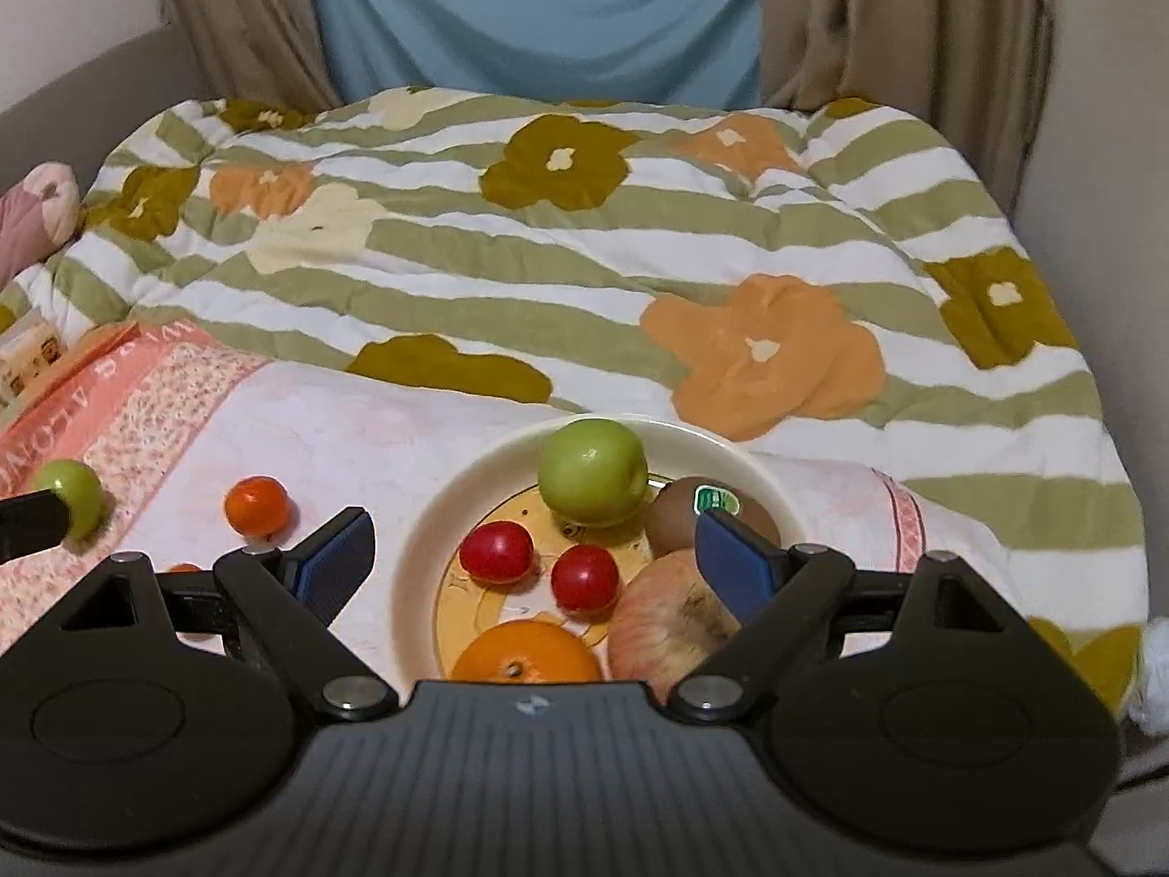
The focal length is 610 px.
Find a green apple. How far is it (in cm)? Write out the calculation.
Location: (591, 462)
Edges: (539, 472), (648, 472)
Size in the image = 648 − 539 = 109 px
True size ≈ 5.2 cm
Distance from the camera = focal length × true size / size in the image = 610 × 5.2 / 109 = 29.1 cm
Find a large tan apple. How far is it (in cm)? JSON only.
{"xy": [667, 623], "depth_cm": 19.8}
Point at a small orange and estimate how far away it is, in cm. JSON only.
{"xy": [514, 652], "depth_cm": 21.1}
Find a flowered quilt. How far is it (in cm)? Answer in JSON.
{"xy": [785, 282], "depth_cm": 68.8}
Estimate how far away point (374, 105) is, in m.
1.275
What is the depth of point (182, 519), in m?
0.337
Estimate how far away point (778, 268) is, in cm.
70.5
